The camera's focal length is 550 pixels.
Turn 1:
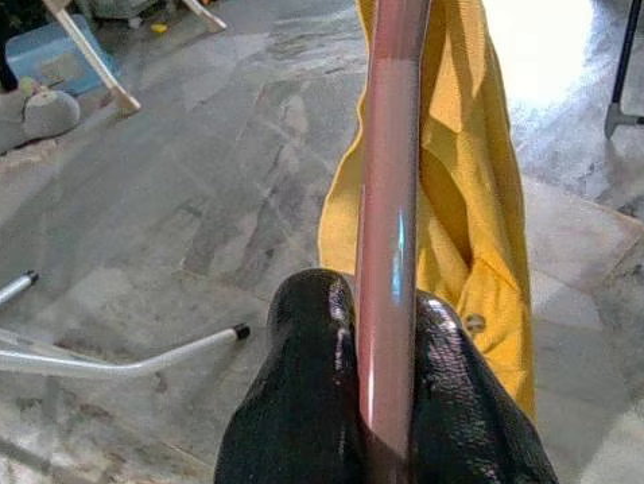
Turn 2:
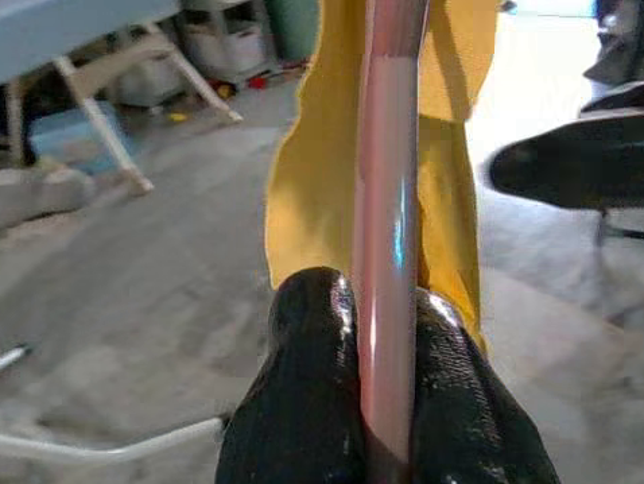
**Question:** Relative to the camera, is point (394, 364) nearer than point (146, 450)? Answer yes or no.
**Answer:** Yes.

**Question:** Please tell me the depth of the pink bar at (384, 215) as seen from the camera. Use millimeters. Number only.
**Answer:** 74

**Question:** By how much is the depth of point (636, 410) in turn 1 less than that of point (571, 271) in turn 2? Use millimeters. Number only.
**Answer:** 395

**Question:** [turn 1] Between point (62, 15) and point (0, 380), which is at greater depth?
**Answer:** point (62, 15)

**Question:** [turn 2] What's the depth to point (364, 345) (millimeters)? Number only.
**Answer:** 67

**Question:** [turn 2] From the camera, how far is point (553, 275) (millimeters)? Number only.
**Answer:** 1160

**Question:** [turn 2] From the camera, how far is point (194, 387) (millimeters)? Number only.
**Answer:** 1036

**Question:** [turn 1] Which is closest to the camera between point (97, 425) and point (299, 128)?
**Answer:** point (97, 425)

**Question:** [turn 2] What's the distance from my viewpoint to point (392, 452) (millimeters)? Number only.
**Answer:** 61

